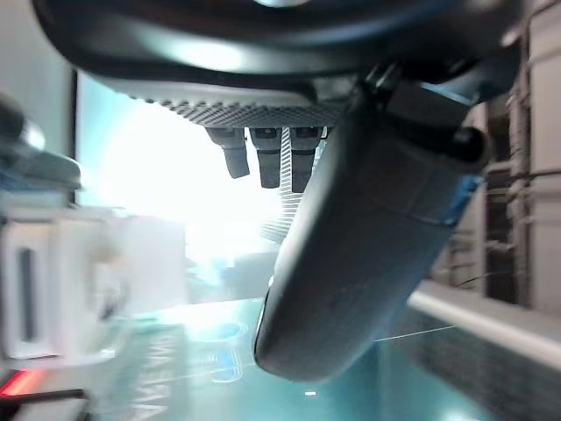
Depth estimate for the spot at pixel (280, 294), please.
67 mm.
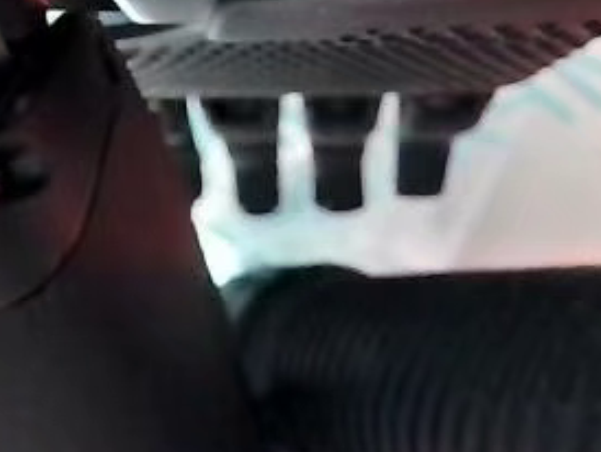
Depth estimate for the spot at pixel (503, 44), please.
73 mm.
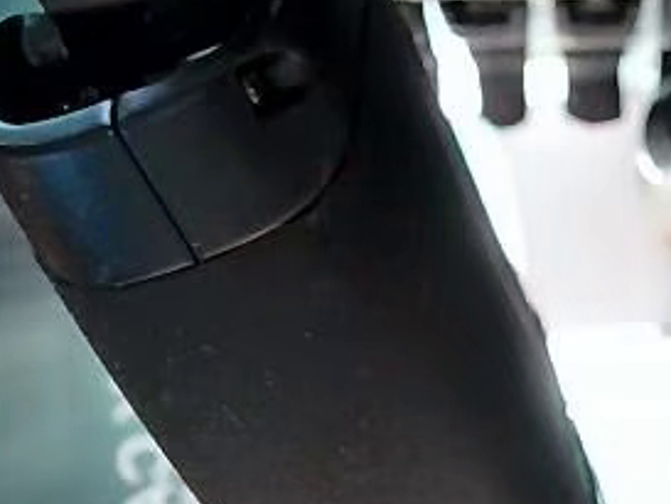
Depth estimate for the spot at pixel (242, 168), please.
60 mm.
